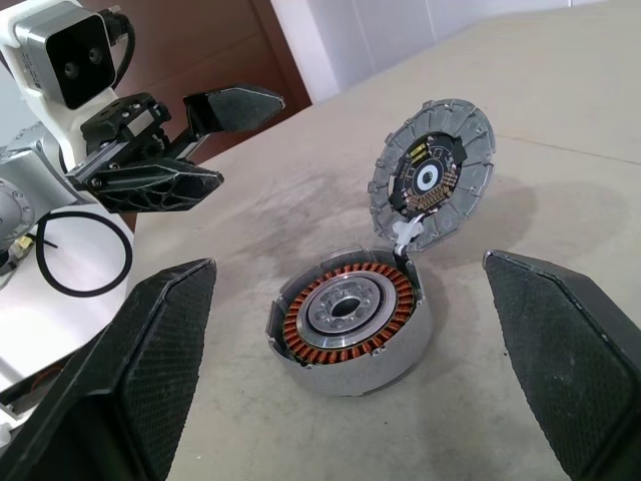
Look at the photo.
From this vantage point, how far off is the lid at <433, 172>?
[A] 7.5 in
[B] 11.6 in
A
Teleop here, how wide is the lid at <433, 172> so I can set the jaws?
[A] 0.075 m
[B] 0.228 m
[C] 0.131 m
A
